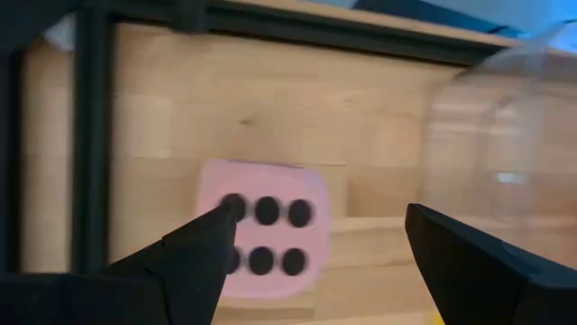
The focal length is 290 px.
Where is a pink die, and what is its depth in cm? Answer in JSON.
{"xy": [262, 238], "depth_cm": 24.6}
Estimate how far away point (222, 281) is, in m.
0.092
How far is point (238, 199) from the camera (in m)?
0.240
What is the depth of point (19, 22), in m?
0.192
